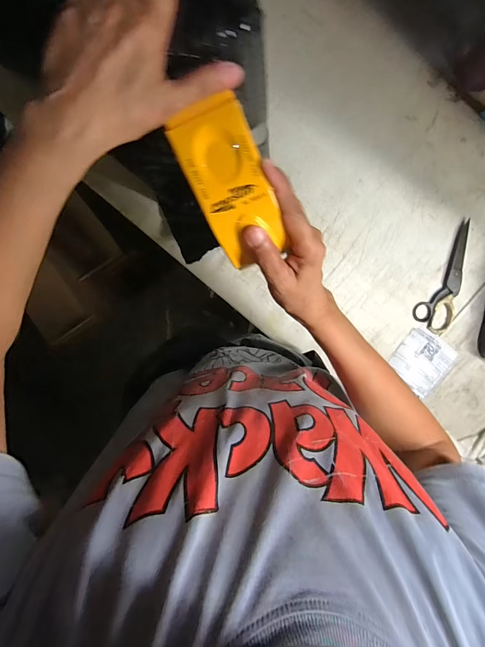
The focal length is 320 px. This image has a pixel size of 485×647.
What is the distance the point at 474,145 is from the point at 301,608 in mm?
672

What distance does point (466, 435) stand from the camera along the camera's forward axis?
0.608 metres

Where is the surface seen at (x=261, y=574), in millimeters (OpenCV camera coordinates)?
(11, 123, 182)

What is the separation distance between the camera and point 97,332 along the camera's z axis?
1.155 meters

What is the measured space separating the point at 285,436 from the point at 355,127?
53.3 centimetres

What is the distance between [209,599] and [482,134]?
71.2 cm

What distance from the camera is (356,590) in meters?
0.179

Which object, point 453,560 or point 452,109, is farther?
point 452,109

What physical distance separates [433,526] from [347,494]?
0.058 metres

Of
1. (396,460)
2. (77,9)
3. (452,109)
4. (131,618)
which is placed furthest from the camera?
(452,109)

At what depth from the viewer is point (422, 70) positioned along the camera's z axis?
48.9 cm

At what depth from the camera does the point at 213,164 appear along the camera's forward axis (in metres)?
0.228

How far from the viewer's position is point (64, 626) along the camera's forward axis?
167mm

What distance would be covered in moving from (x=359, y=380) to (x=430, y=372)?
0.339 m

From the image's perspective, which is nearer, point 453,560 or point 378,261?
point 453,560

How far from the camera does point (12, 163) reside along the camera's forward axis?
204 millimetres

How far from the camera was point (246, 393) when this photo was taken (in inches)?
12.33

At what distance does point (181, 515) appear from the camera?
204 mm

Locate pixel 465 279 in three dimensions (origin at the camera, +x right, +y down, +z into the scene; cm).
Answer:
(39.8, -8.2, 54.0)

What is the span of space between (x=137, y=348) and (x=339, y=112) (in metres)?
1.050

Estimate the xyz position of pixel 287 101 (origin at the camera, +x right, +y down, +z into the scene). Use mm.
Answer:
(80, -390, 509)

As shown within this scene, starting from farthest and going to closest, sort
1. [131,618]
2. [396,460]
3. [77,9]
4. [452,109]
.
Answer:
[452,109] > [396,460] > [77,9] > [131,618]

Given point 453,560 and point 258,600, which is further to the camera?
point 453,560
